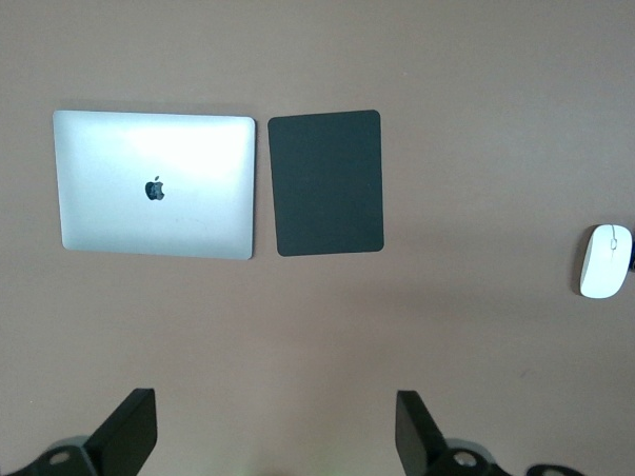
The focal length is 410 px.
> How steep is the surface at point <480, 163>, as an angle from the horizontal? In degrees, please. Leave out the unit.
0
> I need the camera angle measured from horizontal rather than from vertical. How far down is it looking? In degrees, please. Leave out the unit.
81
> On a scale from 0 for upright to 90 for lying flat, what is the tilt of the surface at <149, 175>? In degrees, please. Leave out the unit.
89
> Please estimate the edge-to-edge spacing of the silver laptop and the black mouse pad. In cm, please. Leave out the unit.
2
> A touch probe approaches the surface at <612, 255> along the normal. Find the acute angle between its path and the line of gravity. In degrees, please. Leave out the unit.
2
